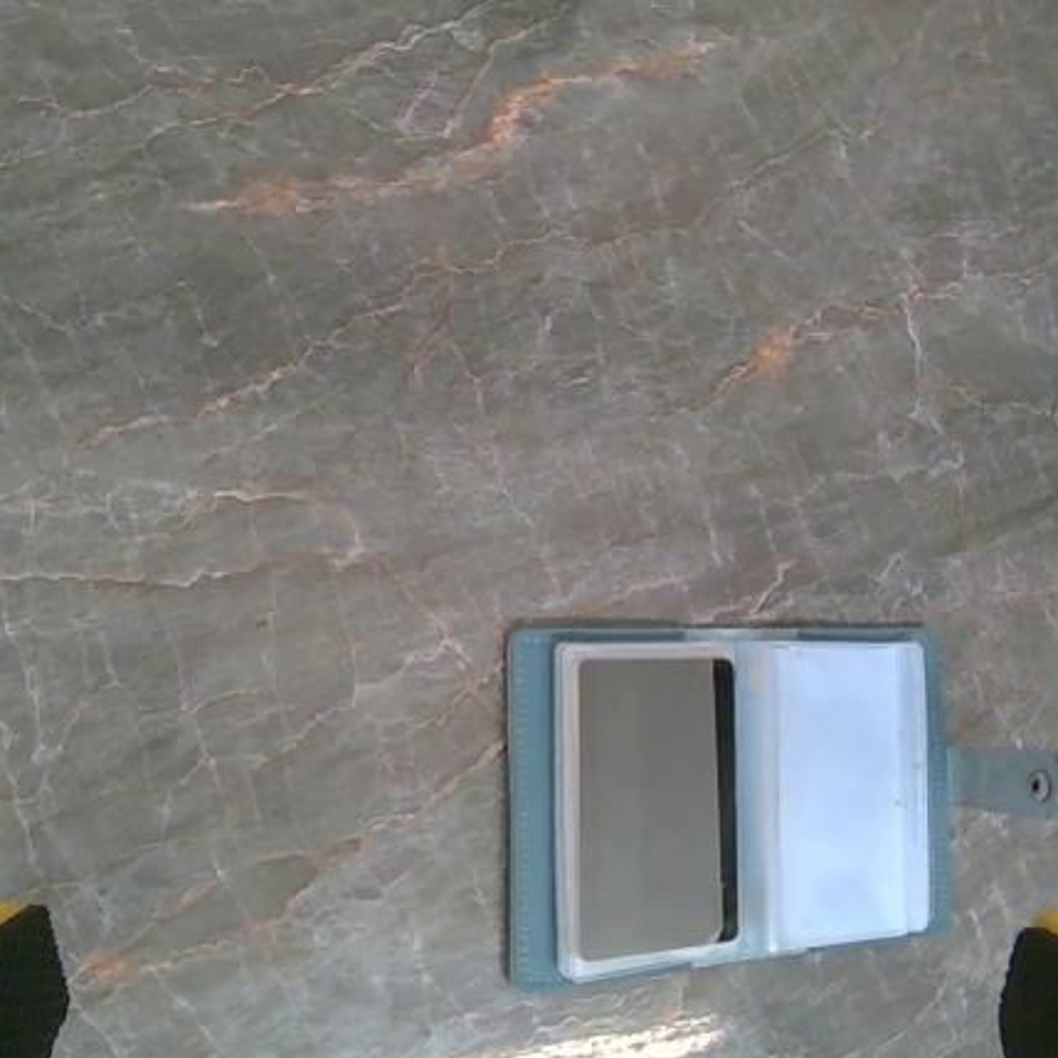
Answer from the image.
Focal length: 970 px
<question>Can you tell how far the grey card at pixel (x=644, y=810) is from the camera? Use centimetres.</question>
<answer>28.6cm.</answer>
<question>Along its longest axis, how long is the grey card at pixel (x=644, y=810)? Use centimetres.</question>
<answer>8.5cm.</answer>
